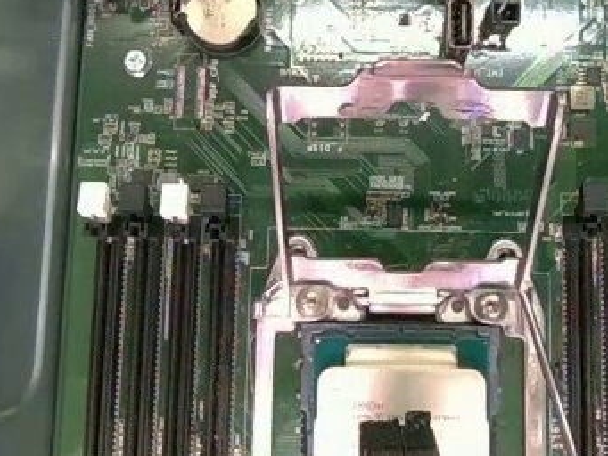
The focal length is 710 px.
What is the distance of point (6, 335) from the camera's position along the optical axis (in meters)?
0.174

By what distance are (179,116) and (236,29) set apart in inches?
1.14

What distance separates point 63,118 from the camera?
19.6 cm

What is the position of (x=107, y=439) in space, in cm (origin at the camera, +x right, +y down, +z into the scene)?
(-5.0, 5.4, 19.2)

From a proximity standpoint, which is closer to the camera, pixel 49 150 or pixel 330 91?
pixel 330 91

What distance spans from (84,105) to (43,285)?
0.050 m

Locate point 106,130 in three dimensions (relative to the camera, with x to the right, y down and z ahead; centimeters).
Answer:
(-5.5, -2.7, 19.9)

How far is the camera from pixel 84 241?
19.5cm

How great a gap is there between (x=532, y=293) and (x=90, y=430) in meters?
0.120

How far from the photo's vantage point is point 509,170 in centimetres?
18.9

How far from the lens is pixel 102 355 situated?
19.2 centimetres

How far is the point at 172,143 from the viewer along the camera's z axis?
197 mm

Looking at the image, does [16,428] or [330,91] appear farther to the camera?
[16,428]

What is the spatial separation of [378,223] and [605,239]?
2.34 inches

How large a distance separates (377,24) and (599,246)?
0.086 meters

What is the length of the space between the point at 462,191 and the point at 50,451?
0.129 metres

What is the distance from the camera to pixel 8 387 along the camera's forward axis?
0.176 metres

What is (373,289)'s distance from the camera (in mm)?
183

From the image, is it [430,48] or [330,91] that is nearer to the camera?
[330,91]

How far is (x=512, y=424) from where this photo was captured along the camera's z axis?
18.3 cm

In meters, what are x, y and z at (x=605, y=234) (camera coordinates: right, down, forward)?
(0.079, 0.002, 0.180)
